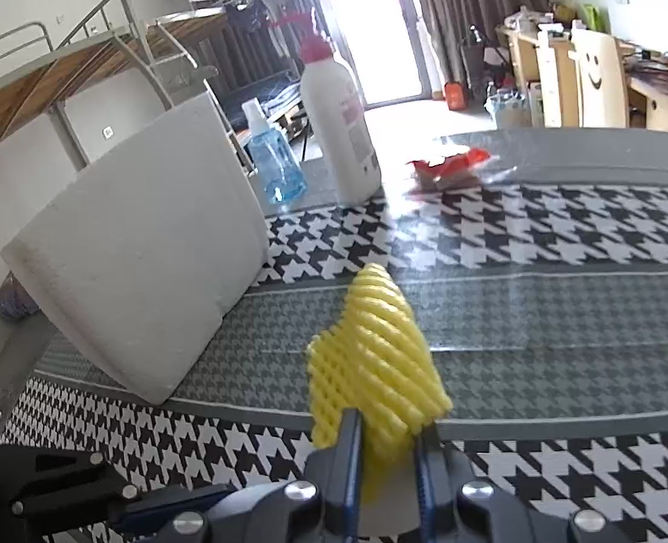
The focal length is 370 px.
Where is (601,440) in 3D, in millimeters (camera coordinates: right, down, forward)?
(117, 72, 120)

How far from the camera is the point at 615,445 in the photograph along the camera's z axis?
11.5cm

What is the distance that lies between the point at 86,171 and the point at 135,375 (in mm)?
134

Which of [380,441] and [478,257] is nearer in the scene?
[380,441]

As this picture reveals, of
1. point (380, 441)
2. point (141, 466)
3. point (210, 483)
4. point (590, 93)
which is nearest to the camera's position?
point (380, 441)

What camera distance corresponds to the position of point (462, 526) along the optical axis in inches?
2.38

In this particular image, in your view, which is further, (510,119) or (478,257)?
(510,119)

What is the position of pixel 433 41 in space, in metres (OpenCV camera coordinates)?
(0.826, -2.204, 2.920)

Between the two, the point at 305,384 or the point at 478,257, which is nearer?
the point at 305,384

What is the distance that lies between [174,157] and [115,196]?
52 millimetres

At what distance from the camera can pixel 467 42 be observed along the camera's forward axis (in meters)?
2.59

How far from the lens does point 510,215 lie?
27.0 centimetres

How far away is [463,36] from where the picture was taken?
277.5cm

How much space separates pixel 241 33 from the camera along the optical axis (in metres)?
3.27

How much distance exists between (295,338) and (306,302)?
34mm

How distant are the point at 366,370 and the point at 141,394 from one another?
0.668 feet

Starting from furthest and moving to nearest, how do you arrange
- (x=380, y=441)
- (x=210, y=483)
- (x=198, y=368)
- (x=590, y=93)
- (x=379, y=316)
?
(x=590, y=93) → (x=198, y=368) → (x=210, y=483) → (x=379, y=316) → (x=380, y=441)

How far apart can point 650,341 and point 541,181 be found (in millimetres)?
195

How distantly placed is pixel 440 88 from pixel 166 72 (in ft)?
8.57

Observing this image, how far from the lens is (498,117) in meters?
2.15

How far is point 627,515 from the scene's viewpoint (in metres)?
0.09

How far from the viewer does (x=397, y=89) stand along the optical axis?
11.527 feet

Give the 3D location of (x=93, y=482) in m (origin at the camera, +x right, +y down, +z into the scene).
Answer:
(-0.114, 0.087, 0.121)
